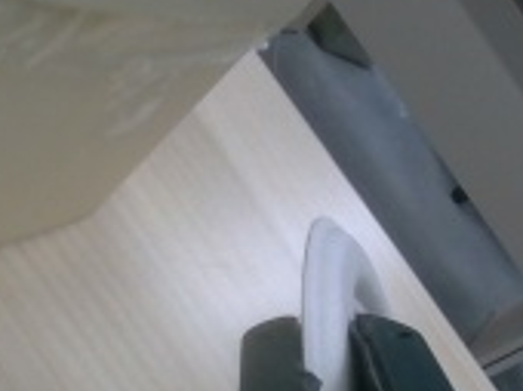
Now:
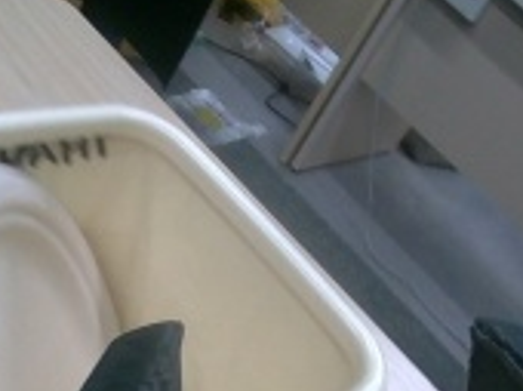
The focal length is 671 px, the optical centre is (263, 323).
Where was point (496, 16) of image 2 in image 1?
out of view
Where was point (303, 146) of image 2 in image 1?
hidden
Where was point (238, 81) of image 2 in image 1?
out of view
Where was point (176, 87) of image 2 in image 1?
out of view
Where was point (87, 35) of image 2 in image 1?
out of view
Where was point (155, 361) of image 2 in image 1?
on the gripper
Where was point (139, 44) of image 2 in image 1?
out of view
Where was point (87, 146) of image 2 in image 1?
out of view
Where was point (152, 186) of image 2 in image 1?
out of view
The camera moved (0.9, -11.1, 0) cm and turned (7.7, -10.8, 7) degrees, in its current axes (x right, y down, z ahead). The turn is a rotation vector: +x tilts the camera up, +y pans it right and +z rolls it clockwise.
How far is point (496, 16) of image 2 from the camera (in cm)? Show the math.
In image 1: out of view, so can't triangulate
Depth ~ 142.2 cm
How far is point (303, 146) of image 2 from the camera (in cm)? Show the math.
In image 1: hidden, so can't triangulate
Depth ~ 179.9 cm
